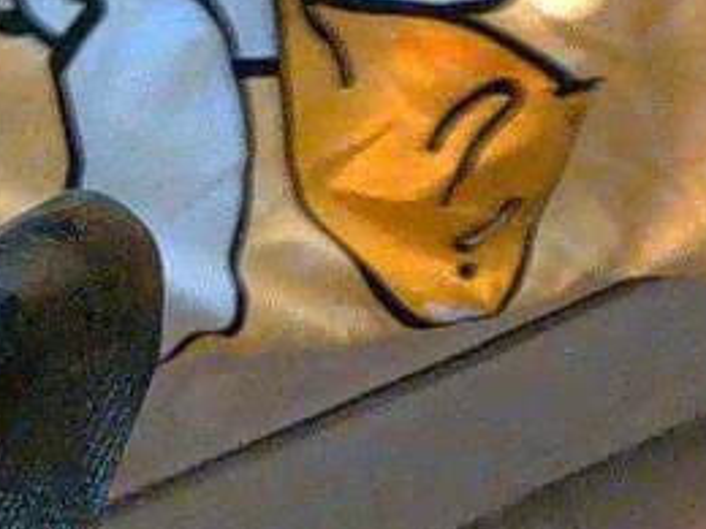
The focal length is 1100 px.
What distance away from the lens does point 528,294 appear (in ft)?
1.43

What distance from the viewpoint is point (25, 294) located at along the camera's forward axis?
8.1 centimetres

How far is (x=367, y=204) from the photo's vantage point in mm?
379

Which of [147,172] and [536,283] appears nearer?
[147,172]

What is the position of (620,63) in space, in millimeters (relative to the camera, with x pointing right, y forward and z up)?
(94, 377, 70)

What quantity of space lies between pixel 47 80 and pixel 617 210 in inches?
9.11

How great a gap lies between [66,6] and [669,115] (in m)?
0.23

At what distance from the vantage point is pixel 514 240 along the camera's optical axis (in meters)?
0.41

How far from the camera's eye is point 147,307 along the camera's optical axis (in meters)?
0.10

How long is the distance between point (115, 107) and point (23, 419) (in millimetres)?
263

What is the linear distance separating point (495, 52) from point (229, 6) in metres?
0.09

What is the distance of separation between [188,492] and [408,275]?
0.669 ft

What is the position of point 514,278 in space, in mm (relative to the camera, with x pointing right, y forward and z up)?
(63, 424, -6)

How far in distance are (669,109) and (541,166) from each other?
0.204ft

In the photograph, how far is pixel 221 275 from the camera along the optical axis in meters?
0.37

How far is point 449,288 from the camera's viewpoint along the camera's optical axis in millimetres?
409

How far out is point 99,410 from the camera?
92mm

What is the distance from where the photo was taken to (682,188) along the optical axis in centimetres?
44.3

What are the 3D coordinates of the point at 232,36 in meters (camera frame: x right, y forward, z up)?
(-0.036, 0.331, 0.069)
